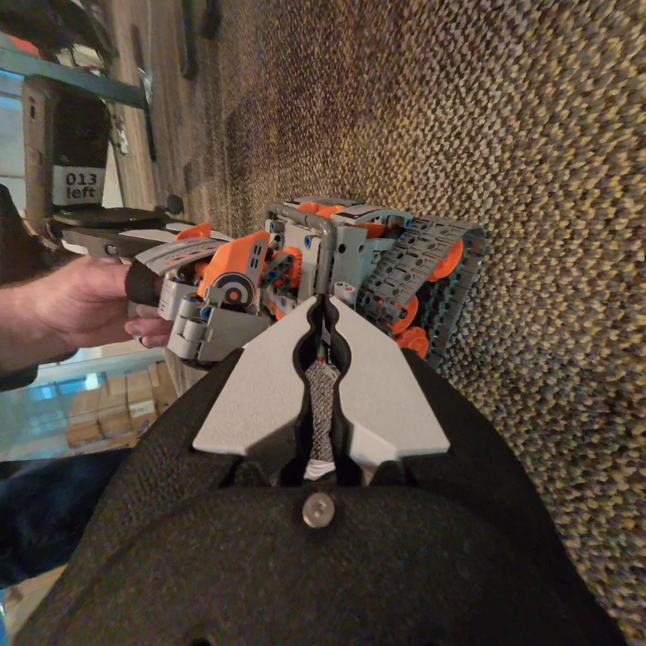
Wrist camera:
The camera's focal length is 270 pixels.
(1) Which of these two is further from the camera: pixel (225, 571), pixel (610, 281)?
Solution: Pixel (610, 281)
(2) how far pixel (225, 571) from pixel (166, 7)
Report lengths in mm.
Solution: About 1331 millimeters
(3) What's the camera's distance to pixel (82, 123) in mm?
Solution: About 190 millimeters
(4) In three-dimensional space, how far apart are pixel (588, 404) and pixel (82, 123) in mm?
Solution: About 373 millimeters
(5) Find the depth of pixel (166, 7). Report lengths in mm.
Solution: About 813 millimeters
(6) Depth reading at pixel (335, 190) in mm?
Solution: About 312 millimeters
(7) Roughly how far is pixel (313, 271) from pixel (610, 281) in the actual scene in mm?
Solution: About 159 millimeters
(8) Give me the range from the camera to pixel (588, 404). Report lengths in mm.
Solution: About 157 millimeters
